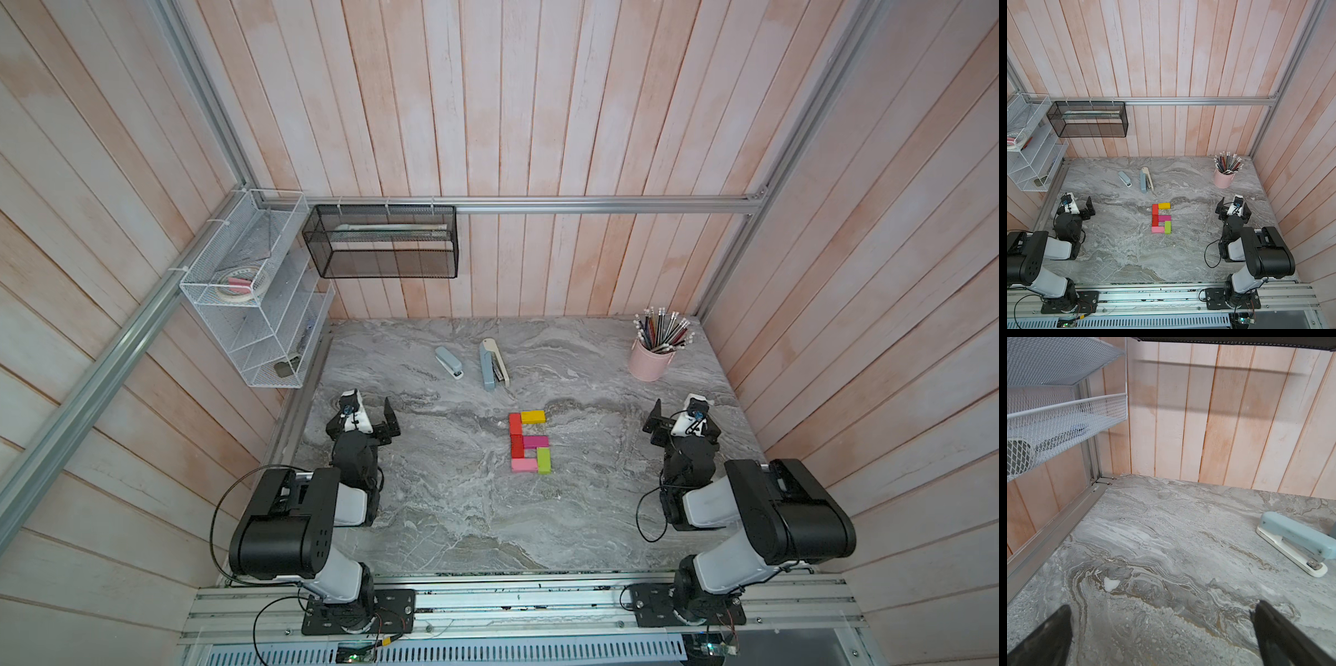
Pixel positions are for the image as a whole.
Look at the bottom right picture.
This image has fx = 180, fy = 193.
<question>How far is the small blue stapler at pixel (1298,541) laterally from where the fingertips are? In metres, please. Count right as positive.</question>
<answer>+0.19</answer>
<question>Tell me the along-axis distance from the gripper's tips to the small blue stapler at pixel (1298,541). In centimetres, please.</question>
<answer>15</answer>
